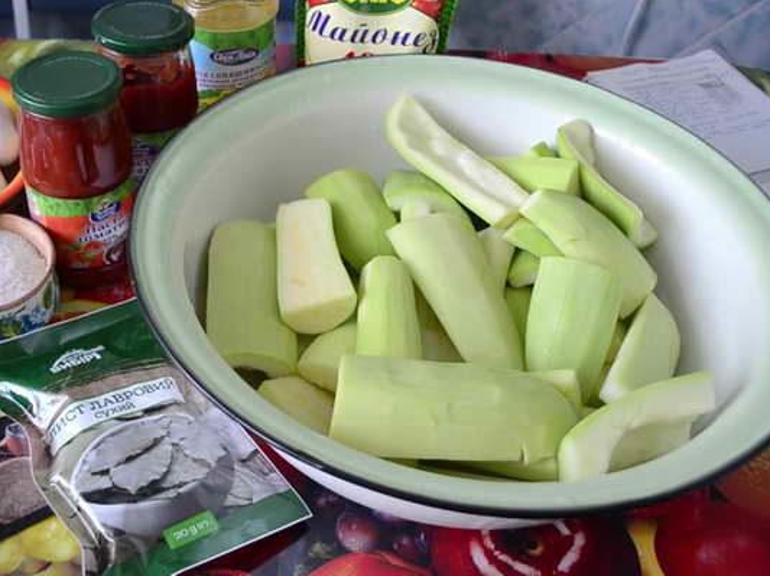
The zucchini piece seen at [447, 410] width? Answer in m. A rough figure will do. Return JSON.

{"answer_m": 0.05}

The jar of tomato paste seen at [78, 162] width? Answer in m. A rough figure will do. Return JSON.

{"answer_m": 0.06}

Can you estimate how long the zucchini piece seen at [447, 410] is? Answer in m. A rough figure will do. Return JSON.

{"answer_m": 0.12}

